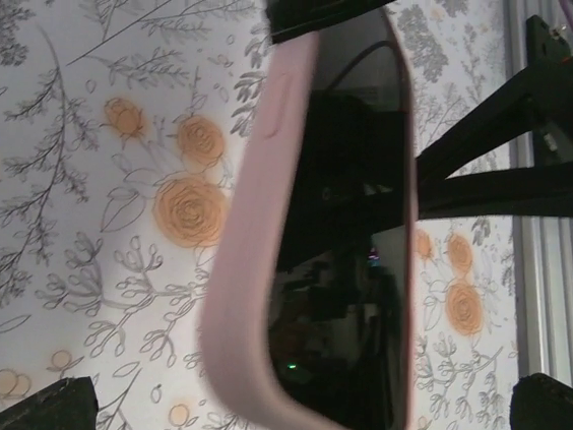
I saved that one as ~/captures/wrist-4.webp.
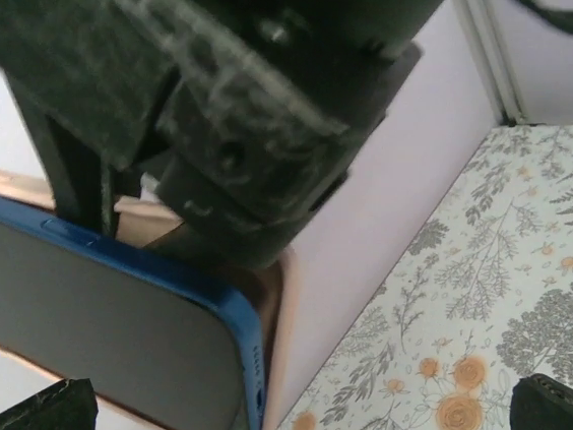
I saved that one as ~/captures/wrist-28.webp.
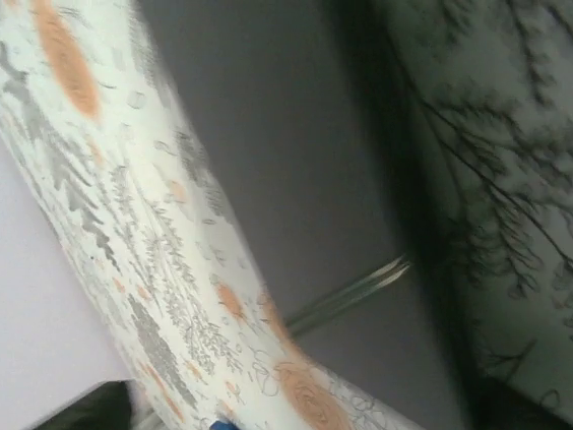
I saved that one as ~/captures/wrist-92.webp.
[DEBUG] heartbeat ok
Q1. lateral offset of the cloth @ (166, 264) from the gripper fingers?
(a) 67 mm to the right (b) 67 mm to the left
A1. b

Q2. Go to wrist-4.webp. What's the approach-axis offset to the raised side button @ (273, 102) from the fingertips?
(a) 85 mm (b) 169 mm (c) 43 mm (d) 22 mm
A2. d

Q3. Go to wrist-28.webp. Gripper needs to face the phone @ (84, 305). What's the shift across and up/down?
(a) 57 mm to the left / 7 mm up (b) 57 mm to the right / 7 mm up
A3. a

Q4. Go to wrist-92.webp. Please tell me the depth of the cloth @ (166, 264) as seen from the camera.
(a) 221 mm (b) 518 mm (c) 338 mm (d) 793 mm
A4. a

